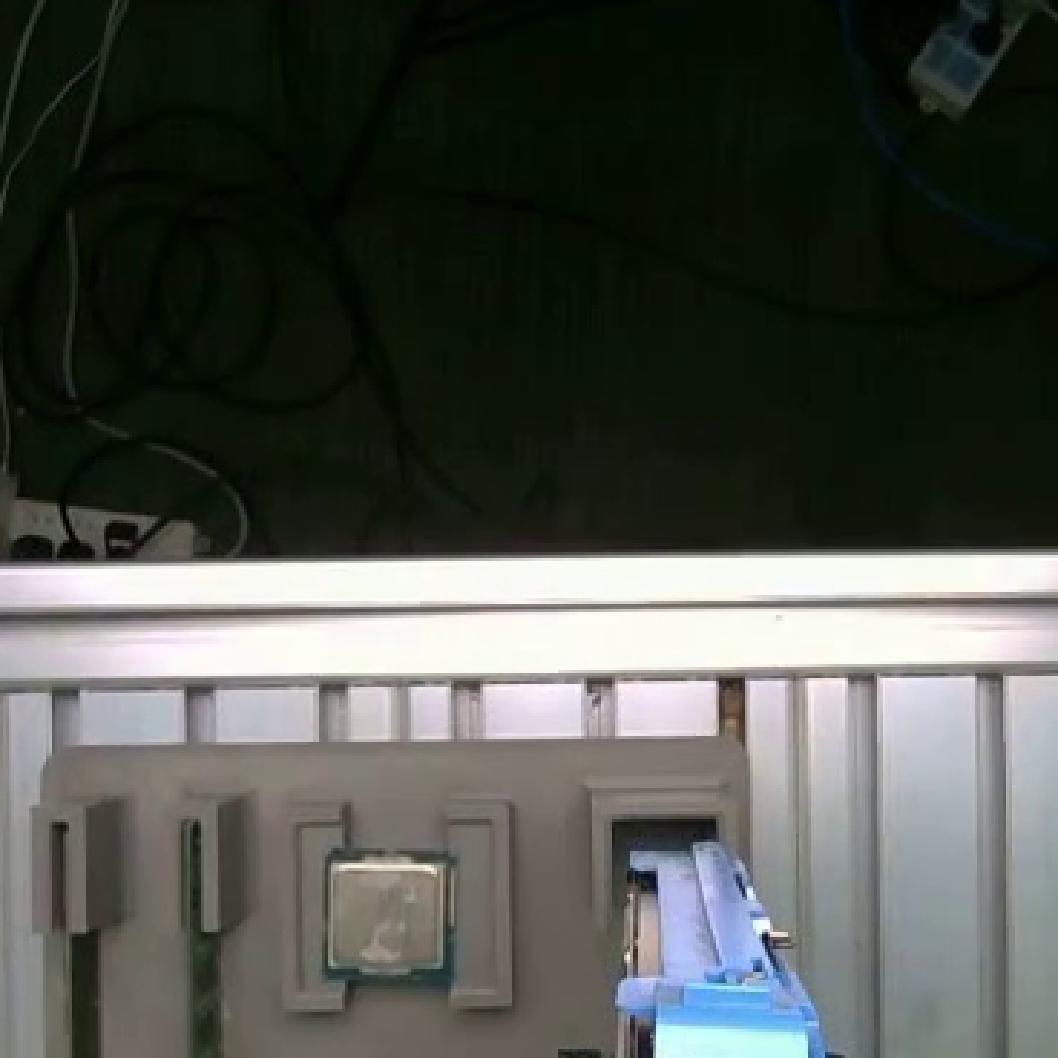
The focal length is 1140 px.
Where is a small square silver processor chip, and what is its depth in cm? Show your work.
Location: (383, 901)
Edge pixels: (326, 917), (447, 917)
Span in the image = 447 - 326 = 121 px
Real span ≈ 3.4 cm
Depth = focal length × real span / span in the image = 1140 × 3.4 / 121 = 32.0 cm
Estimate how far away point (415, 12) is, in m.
1.170
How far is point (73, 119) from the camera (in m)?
1.171
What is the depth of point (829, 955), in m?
0.347
